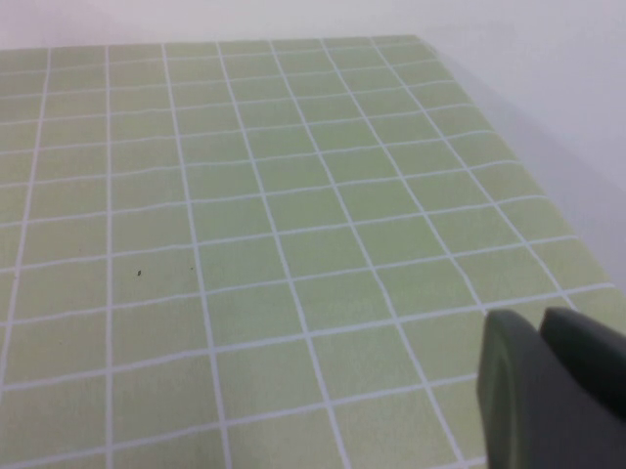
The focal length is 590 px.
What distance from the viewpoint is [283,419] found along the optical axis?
262 mm

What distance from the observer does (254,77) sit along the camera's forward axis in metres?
0.49

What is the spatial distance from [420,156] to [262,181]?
0.380 ft

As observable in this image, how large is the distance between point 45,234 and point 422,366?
224 mm

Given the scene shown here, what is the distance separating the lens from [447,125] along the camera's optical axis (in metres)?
0.45

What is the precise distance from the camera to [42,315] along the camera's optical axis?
0.983ft

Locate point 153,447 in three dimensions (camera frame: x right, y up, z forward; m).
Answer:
(-0.064, -0.087, 0.250)

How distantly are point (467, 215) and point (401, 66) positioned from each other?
20.2cm

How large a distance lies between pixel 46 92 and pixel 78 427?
0.30 meters

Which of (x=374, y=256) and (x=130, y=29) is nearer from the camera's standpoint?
(x=374, y=256)

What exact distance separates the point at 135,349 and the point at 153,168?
150 millimetres

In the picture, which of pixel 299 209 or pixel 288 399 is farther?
pixel 299 209

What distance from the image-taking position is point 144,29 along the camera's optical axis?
0.52 metres

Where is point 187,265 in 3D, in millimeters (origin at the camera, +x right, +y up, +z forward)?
(-66, -14, 330)

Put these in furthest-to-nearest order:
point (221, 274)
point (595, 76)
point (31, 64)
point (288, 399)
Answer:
point (595, 76) > point (31, 64) > point (221, 274) > point (288, 399)

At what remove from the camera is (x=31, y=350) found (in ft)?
0.93

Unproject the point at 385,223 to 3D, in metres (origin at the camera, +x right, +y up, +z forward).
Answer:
(0.050, 0.011, 0.364)

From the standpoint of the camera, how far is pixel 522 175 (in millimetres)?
408

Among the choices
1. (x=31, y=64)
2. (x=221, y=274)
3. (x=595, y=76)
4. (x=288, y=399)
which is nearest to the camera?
(x=288, y=399)

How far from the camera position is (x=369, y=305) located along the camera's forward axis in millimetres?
314

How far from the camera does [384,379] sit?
28.0 centimetres

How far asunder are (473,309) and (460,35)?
34.0 centimetres

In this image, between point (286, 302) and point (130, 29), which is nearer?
point (286, 302)
